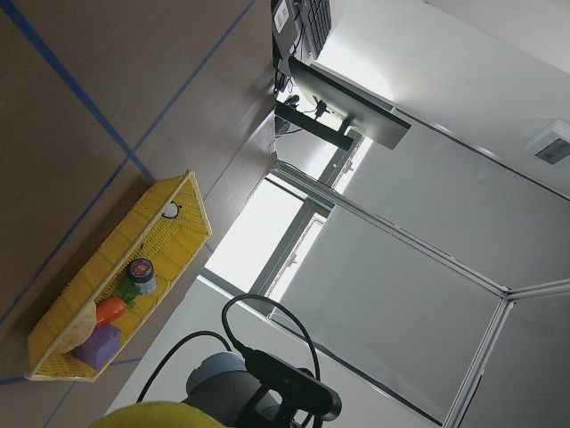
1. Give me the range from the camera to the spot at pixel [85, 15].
41.7 cm
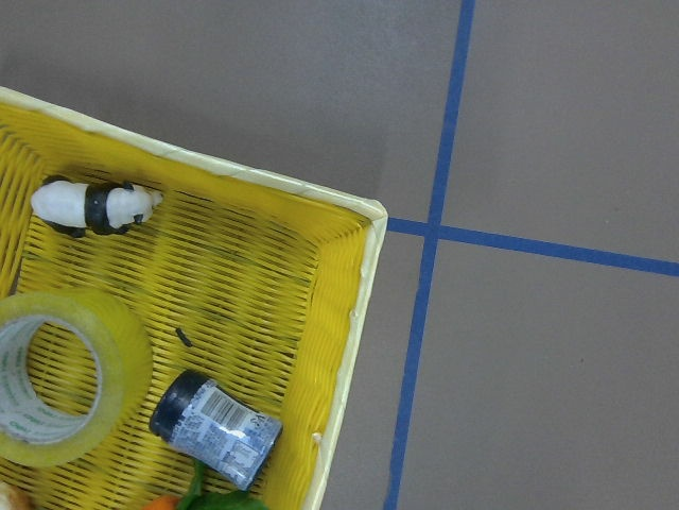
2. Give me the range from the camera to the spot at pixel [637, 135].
36.8 cm
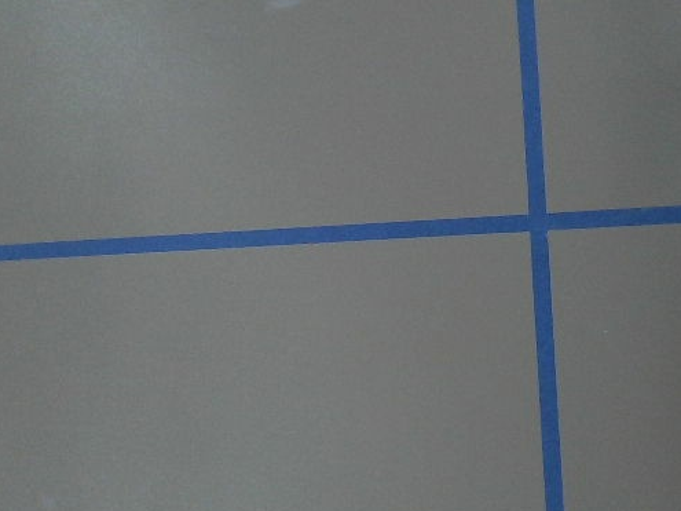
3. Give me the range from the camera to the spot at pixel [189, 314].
39.8 cm
